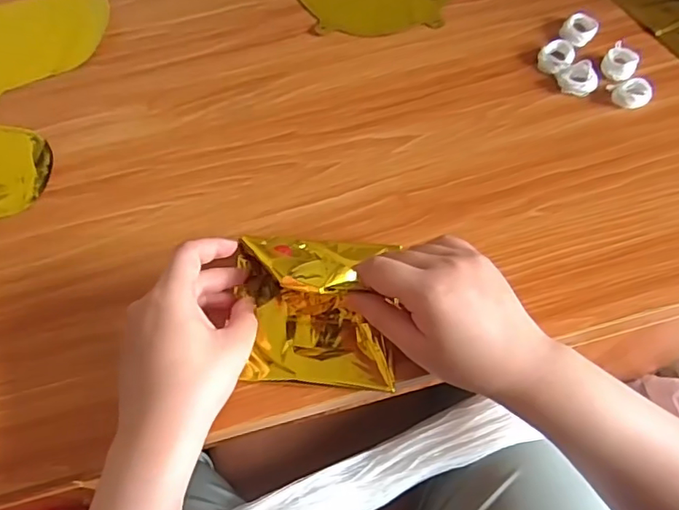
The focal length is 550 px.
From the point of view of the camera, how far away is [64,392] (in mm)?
384

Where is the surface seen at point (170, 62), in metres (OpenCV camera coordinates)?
(-0.160, -0.178, 0.527)

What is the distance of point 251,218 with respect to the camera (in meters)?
0.45

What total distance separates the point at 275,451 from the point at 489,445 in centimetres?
25.1

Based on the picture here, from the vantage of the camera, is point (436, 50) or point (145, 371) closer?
point (145, 371)

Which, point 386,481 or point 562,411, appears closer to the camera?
point 562,411

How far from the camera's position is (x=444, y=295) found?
0.34 m

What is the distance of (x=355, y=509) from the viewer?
0.56 meters

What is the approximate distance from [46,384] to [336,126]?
30.8 cm

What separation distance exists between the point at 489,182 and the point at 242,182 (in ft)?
0.66

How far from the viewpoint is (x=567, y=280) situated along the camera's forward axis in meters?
0.42

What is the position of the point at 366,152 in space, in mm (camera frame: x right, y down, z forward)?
(22, -84, 472)

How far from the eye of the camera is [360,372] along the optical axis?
0.39m

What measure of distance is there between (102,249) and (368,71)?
27.8cm

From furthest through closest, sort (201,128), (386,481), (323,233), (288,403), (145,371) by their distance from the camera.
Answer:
1. (386,481)
2. (201,128)
3. (323,233)
4. (288,403)
5. (145,371)

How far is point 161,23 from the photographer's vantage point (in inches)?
21.77

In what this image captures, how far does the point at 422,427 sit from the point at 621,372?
0.56m

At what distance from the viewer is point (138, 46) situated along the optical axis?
53.7 centimetres

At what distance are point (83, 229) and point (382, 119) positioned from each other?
0.27 meters

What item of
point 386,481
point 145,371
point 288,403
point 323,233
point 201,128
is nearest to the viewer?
point 145,371

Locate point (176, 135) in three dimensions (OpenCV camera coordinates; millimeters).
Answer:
(-142, -102, 483)

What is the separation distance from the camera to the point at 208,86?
20.06 inches

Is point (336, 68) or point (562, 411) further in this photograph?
point (336, 68)
